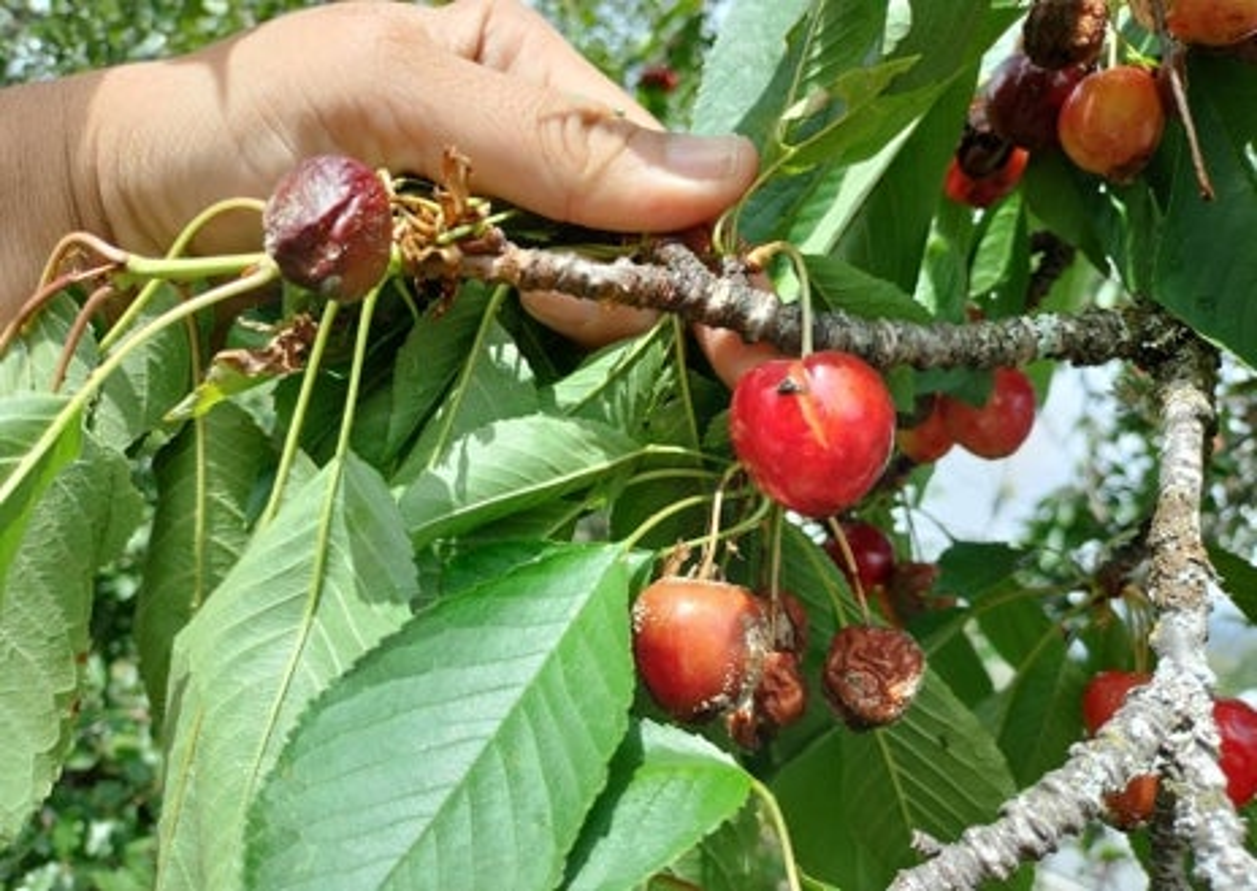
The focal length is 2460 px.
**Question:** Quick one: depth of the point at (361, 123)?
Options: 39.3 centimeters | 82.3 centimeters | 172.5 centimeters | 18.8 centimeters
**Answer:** 39.3 centimeters

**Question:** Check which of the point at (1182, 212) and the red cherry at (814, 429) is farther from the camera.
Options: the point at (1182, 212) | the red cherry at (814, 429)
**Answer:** the point at (1182, 212)

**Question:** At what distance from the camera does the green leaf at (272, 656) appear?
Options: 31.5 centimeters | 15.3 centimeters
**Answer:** 31.5 centimeters

